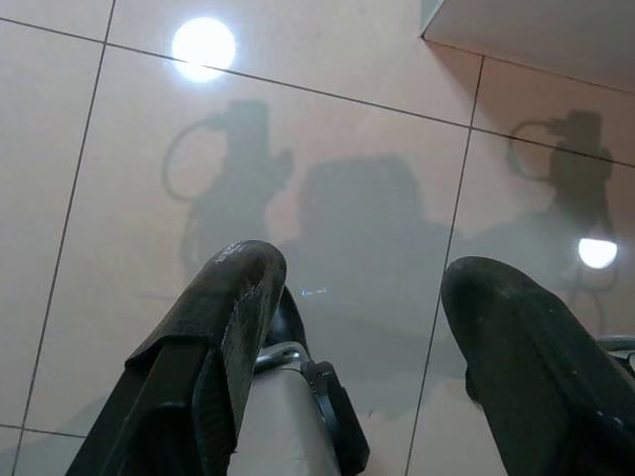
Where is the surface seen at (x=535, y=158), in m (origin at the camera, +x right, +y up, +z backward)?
(0.355, 0.129, -0.679)

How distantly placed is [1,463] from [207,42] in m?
0.68

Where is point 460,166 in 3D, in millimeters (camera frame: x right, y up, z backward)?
(227, 112, -667)

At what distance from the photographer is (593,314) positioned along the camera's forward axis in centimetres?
70.1

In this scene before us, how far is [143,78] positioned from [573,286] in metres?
0.75

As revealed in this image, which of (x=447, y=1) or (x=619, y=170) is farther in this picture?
(x=619, y=170)

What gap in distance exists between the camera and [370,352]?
66.8cm

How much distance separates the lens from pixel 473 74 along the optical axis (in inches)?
26.02

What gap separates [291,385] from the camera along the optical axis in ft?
0.86

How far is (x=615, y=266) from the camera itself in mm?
699

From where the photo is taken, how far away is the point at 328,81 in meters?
0.64

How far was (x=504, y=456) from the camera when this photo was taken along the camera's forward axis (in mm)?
75

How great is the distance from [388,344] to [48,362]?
50.7 centimetres

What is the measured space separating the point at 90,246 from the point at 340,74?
17.77 inches

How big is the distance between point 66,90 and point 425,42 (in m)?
0.54

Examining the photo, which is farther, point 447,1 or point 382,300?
point 382,300

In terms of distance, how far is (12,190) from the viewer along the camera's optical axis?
1.973 ft

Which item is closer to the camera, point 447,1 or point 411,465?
point 447,1

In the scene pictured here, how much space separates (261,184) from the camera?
64.3cm

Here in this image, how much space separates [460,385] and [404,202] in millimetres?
313

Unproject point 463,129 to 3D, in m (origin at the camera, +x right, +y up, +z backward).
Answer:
(0.231, 0.172, -0.664)
